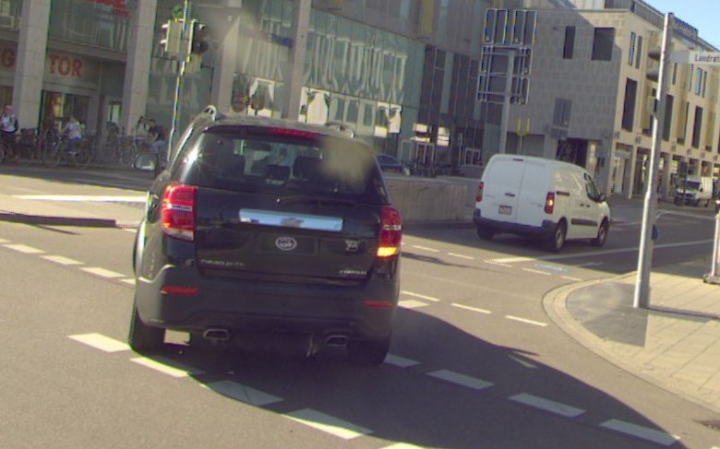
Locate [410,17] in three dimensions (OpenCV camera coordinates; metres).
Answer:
(3.51, -13.66, 61.66)

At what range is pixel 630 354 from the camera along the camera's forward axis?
8.57 meters

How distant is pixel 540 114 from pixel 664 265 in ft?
180

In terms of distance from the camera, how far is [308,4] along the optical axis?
158ft

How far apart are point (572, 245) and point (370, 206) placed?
15.0 meters

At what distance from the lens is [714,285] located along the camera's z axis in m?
14.6

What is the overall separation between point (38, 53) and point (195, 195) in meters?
32.9

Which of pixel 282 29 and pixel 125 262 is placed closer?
pixel 125 262

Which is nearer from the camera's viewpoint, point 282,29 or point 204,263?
point 204,263

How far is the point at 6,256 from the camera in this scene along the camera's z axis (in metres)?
9.95

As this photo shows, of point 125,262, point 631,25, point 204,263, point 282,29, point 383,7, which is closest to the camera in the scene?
point 204,263

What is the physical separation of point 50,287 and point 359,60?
5048 centimetres

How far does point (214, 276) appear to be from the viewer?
5670mm

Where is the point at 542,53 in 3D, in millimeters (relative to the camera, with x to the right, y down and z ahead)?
(14764, -13287, 71749)

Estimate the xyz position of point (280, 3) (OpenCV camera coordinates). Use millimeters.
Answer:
(-4408, -12013, 51202)

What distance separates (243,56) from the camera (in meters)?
49.4

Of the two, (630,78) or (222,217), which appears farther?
(630,78)

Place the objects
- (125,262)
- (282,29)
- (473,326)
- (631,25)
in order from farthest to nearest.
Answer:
(631,25)
(282,29)
(125,262)
(473,326)

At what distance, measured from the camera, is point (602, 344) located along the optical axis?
8.92 metres

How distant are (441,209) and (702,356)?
465 inches

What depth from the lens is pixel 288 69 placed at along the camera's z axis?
48.0 metres

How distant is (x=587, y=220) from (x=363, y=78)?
1584 inches

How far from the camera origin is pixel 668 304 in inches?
471
